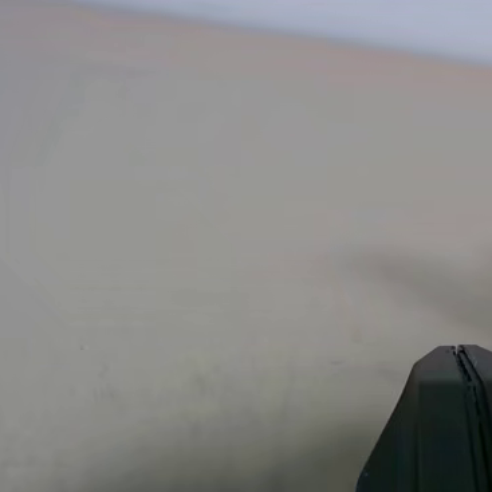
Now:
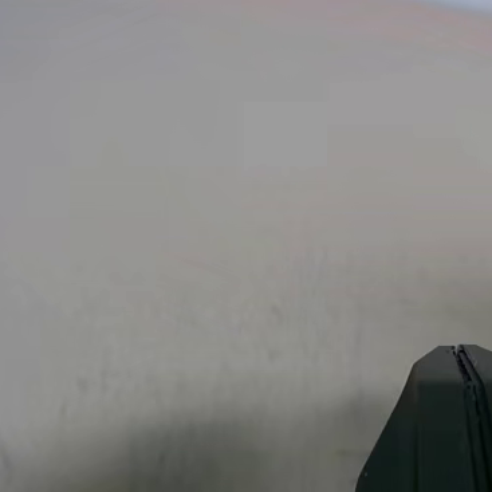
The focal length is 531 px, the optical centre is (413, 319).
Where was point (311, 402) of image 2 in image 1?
[246, 473]
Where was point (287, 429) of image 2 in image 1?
out of view
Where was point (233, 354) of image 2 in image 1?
[169, 426]
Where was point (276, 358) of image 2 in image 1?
[213, 428]
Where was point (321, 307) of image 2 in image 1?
[262, 371]
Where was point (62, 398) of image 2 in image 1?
out of view
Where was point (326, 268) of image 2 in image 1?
[270, 329]
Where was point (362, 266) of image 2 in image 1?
[307, 325]
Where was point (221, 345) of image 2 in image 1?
[157, 416]
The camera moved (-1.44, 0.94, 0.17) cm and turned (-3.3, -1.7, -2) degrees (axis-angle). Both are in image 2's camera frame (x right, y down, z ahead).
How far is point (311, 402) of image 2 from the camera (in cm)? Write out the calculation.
Match in image 1: (246, 473)
Lens distortion: small
Corrected for the turn = (246, 473) rotated by (3.3, 1.7, 2) degrees = (261, 434)
Disparity in x = 261 - 311 = -50 px
Pixels from centre = 261 - 413 = -152 px
Depth = (focal length * move right - pixels from centre * move ahead) / disparity = (531 * (-1.44) - (-152) * 0.17) / (-50) = (-764.64 - (-25.84)) / (-50) = -738.8 / (-50) = 14.8 cm
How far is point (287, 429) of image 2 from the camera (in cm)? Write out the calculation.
Match in image 1: out of view, so can't triangulate
Depth by eye ~ 13.6 cm
